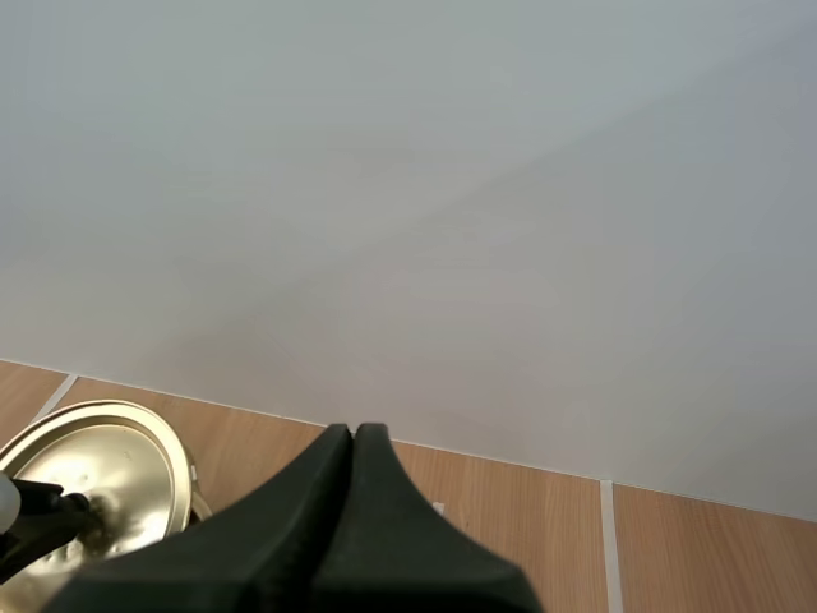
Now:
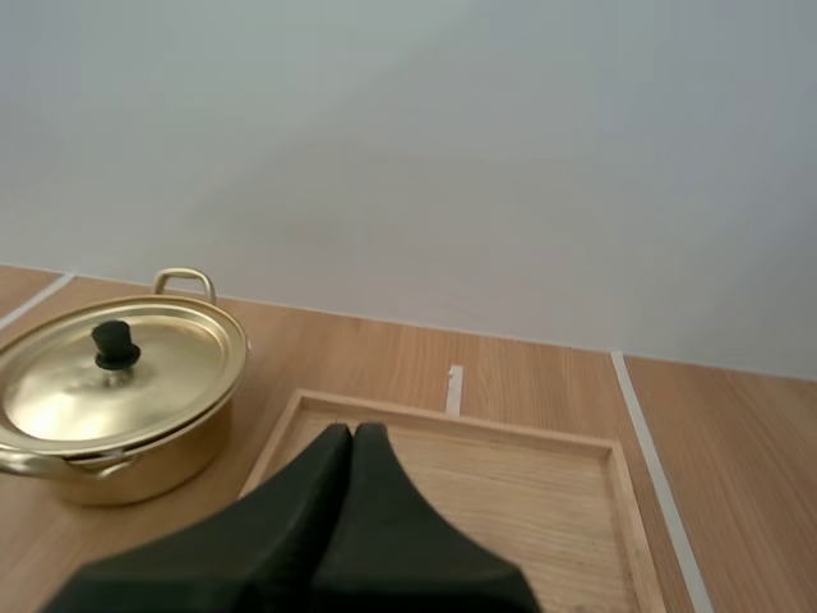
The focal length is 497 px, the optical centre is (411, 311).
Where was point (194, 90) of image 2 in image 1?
[155, 253]
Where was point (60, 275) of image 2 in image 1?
[65, 376]
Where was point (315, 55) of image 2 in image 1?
[271, 235]
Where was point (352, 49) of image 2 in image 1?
[309, 233]
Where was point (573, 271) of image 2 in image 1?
[560, 417]
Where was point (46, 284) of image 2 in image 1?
[56, 386]
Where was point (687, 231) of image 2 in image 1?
[682, 400]
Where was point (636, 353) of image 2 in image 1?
[627, 482]
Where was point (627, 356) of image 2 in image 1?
[617, 486]
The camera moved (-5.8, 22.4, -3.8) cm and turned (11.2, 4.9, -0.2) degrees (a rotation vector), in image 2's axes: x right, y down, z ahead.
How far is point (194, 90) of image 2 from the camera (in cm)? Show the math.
Match in image 1: (155, 253)
Lens distortion: small
Corrected for the turn = (155, 253) rotated by (-11.2, -4.9, 0.2) degrees = (100, 349)
Parallax in y = 349 - 90 = 259 px
Pixels from centre = 349 - 311 = 38 px
Depth = (focal length * move down - pixels from centre * move ahead) / parallax = (497 * 22.4 - 38 * (-3.8)) / 259 = (11132.8 - (-144.4)) / 259 = 11277.2 / 259 = 43.5 cm
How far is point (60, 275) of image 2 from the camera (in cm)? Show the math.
Match in image 1: (65, 376)
Lens distortion: small
Corrected for the turn = (65, 376) rotated by (-11.2, -4.9, 0.2) degrees = (-22, 486)
Parallax in y = 486 - 275 = 211 px
Pixels from centre = 486 - 311 = 175 px
Depth = (focal length * move down - pixels from centre * move ahead) / parallax = (497 * 22.4 - 175 * (-3.8)) / 211 = (11132.8 - (-665)) / 211 = 11797.8 / 211 = 55.9 cm
